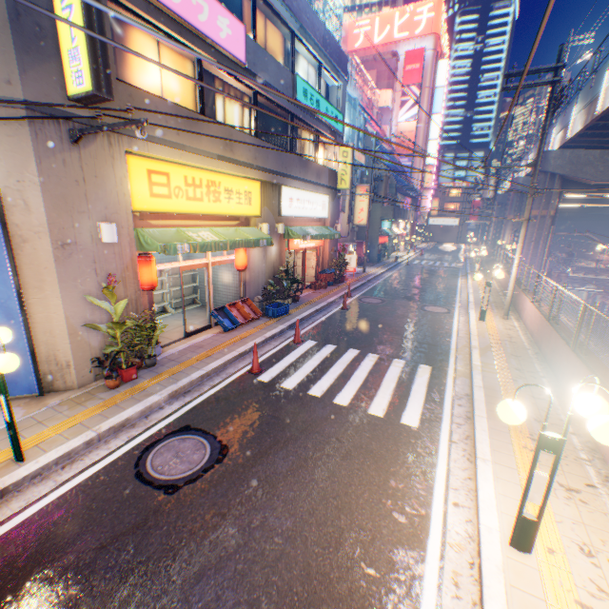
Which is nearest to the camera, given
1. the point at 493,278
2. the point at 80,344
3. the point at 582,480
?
the point at 582,480

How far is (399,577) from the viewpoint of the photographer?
3.66 meters

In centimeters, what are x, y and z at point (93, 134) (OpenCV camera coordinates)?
(-450, -363, 650)

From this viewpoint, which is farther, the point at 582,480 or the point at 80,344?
the point at 80,344

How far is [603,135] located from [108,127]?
26581mm

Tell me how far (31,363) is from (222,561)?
5.71 metres

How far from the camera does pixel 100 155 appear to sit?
263 inches

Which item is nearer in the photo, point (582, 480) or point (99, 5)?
point (99, 5)

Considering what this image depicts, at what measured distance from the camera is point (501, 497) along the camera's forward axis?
4535mm

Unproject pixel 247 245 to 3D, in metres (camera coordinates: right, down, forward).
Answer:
(-1.97, -2.07, 10.59)

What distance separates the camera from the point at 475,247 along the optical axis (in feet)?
179

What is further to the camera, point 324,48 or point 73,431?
point 324,48

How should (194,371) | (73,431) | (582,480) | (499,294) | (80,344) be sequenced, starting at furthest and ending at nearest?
(499,294) → (194,371) → (80,344) → (73,431) → (582,480)

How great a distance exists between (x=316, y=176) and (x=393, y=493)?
14923 millimetres

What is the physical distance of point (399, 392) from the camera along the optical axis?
7648mm

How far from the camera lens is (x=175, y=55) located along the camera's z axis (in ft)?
28.2

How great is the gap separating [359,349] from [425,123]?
47324 millimetres

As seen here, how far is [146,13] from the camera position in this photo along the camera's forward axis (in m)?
7.11

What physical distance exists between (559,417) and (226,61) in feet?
42.8

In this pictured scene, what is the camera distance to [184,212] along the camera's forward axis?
356 inches

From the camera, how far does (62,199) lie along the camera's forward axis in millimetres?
6172

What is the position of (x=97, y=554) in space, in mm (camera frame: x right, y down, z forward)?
(-2587, 3123, 3807)

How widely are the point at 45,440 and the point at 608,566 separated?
844 cm
